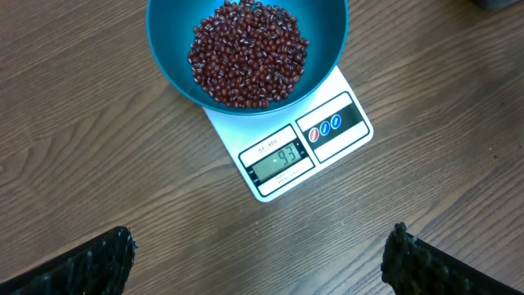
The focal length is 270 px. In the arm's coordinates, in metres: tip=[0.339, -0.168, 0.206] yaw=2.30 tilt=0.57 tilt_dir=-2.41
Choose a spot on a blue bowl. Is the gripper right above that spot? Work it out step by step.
Blue bowl: at (175, 15)
Where the gripper would land: (262, 200)
Error right in the picture: about -0.084 m
Error up in the picture: about 0.174 m
Picture right, in the arm's axes = (cos(yaw), sin(yaw)) = (cos(2.30), sin(2.30)) = (-0.666, 0.746)
Picture up, in the arm's axes = (-sin(yaw), cos(yaw)) = (-0.746, -0.666)
Move = error right * picture right + error up * picture up = -0.084 * (-0.666, 0.746) + 0.174 * (-0.746, -0.666) = (-0.074, -0.179) m
Target = tip + move = (0.339, -0.168) + (-0.074, -0.179) = (0.265, -0.347) m
Distance to move = sqrt((-0.074)^2 + (-0.179)^2) = 0.194 m
Lined up (within 0.02 m)? 0.194 >= 0.02, so no
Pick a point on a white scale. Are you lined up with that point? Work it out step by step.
White scale: at (286, 142)
Where the gripper would land: (262, 200)
Error right in the picture: about 0.026 m
Error up in the picture: about 0.062 m
Picture right, in the arm's axes = (cos(yaw), sin(yaw)) = (cos(2.30), sin(2.30)) = (-0.666, 0.746)
Picture up, in the arm's axes = (-sin(yaw), cos(yaw)) = (-0.746, -0.666)
Move = error right * picture right + error up * picture up = 0.026 * (-0.666, 0.746) + 0.062 * (-0.746, -0.666) = (-0.064, -0.022) m
Target = tip + move = (0.339, -0.168) + (-0.064, -0.022) = (0.275, -0.190) m
Distance to move = sqrt((-0.064)^2 + (-0.022)^2) = 0.068 m
Lined up (within 0.02 m)? 0.068 >= 0.02, so no
